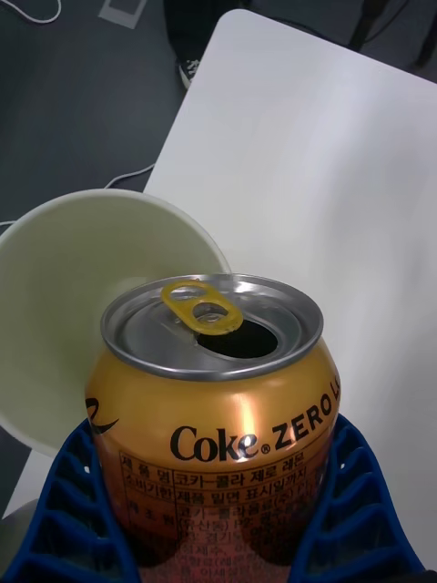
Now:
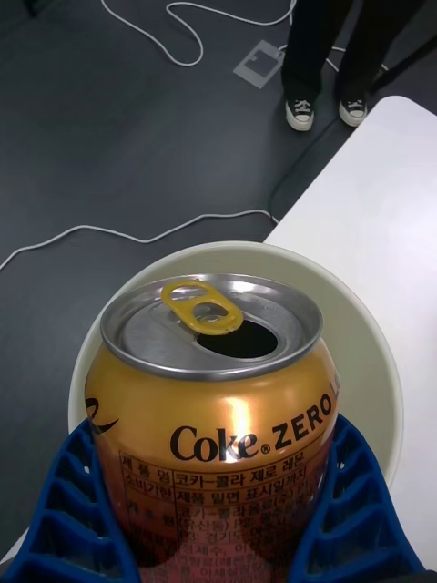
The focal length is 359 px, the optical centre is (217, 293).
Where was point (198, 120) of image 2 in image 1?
[80, 81]
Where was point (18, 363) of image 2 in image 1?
out of view
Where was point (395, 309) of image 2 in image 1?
[277, 214]
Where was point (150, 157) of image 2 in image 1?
[43, 134]
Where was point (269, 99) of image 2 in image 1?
[146, 39]
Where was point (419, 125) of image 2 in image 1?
[262, 34]
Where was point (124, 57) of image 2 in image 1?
out of view
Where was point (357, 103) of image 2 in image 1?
hidden
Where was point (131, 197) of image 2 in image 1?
[37, 181]
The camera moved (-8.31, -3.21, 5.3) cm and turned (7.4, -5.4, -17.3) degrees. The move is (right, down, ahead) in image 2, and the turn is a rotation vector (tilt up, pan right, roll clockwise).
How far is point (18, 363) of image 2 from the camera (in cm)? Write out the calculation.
Match in image 1: out of view, so can't triangulate
Estimated depth: about 118.8 cm
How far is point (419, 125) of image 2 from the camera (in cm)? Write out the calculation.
Match in image 1: (262, 34)
Lens distortion: small
Corrected for the turn = (262, 34) rotated by (-7.4, 5.4, 17.3) degrees = (357, 121)
Shift in x = 357 - 419 = -62 px
Pixels from centre = 357 - 217 = 140 px
Depth = (focal length * move right - pixels from centre * move ahead) / shift = (359 * (-8.31) - 140 * 5.3) / (-62) = (-2983.29 - 742) / (-62) = -3725.29 / (-62) = 60.1 cm
